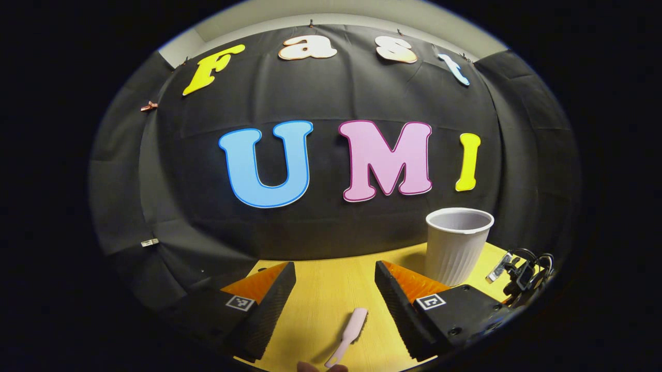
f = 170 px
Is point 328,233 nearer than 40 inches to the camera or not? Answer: yes
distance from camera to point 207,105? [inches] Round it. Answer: about 18 inches
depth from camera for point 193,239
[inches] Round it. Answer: about 21 inches
